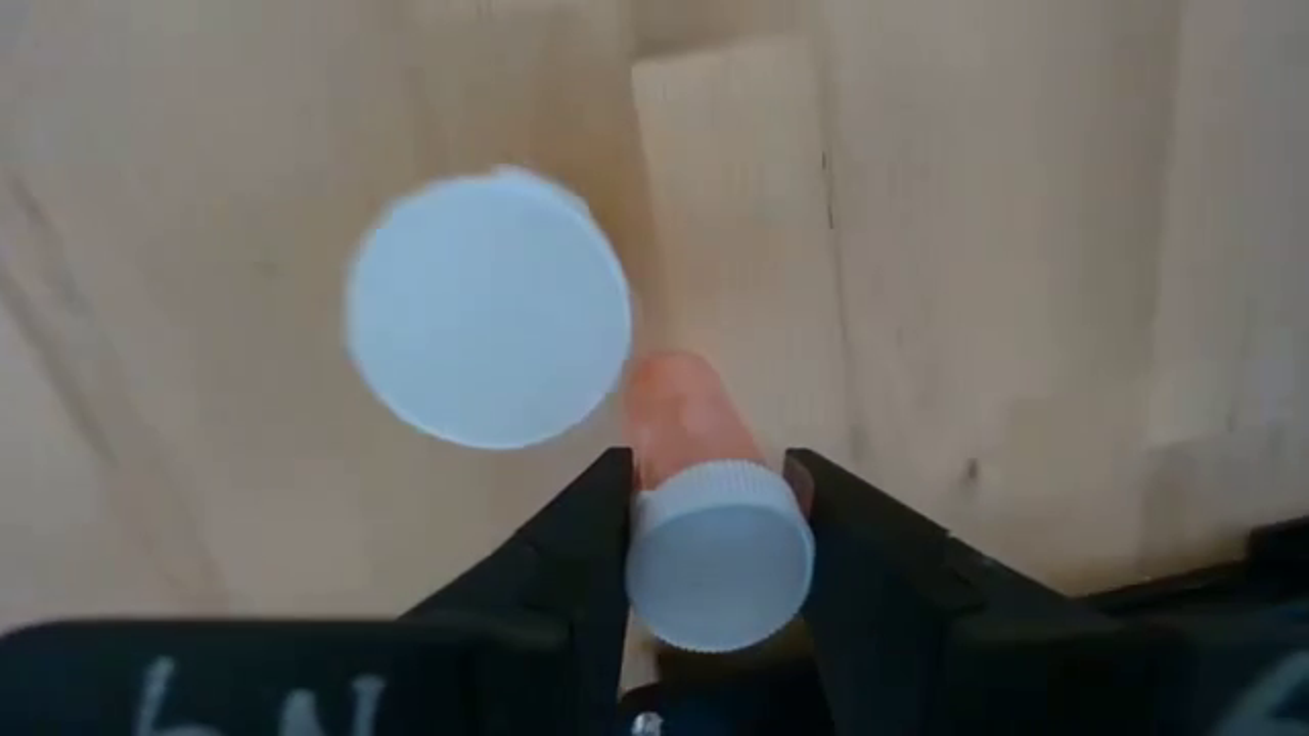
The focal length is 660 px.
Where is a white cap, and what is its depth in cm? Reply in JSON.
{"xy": [720, 555], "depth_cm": 8.3}
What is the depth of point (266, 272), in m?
0.162
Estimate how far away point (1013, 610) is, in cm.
5.7
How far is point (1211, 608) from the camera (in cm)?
21.0
